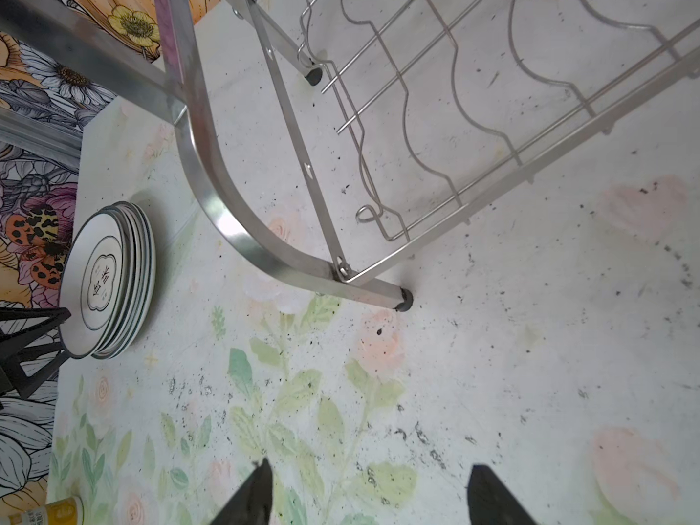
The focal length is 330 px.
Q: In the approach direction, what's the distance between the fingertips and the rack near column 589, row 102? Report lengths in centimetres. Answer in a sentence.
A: The approach-axis offset between the TCP and the rack near column 589, row 102 is 15.6 centimetres.
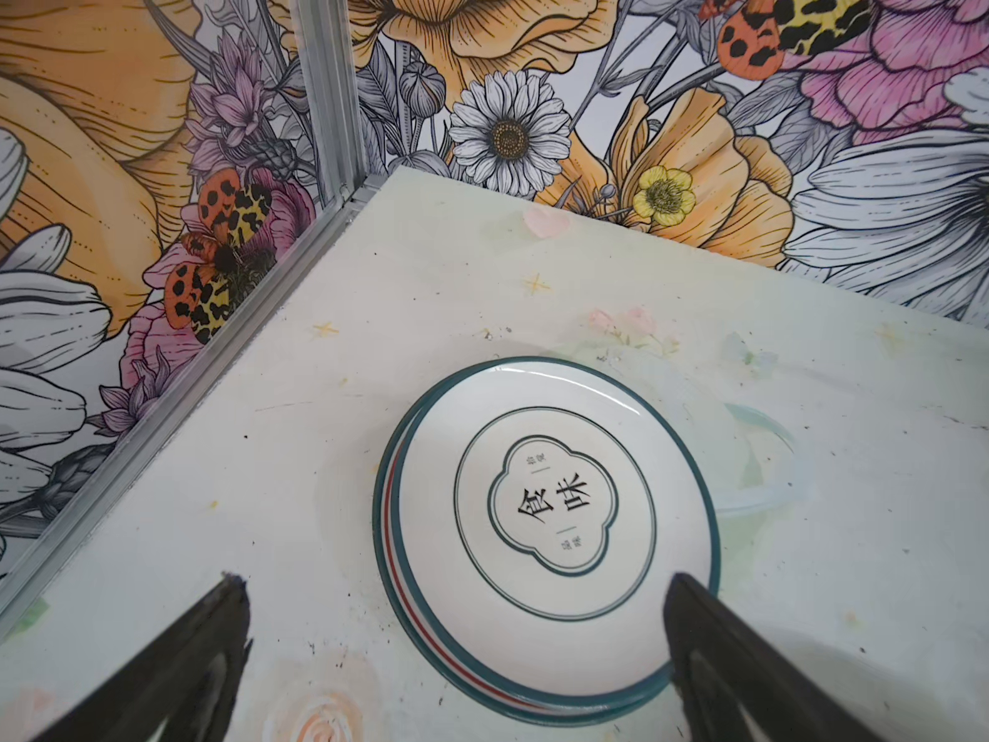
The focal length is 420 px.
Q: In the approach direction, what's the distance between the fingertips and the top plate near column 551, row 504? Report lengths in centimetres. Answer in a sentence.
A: The approach-axis offset between the TCP and the top plate near column 551, row 504 is 12.3 centimetres.
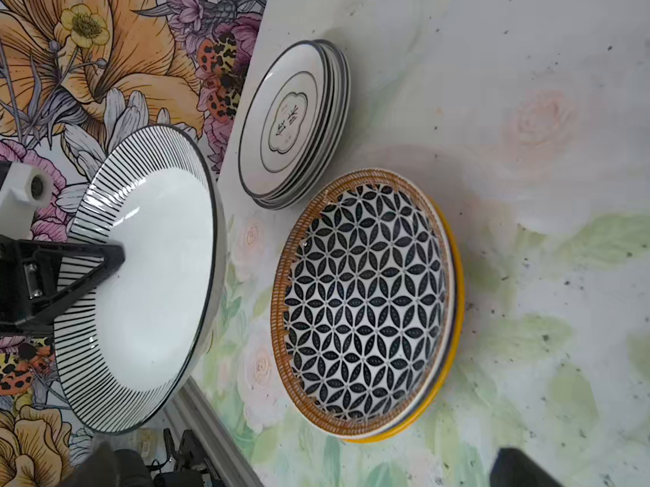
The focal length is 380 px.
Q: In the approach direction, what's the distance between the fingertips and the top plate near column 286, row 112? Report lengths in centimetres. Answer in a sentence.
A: The approach-axis offset between the TCP and the top plate near column 286, row 112 is 43.1 centimetres.
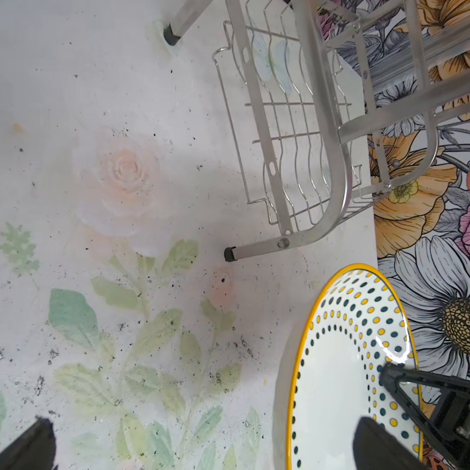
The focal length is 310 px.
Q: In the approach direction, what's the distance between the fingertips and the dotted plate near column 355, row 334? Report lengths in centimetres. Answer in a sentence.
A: The approach-axis offset between the TCP and the dotted plate near column 355, row 334 is 15.3 centimetres.
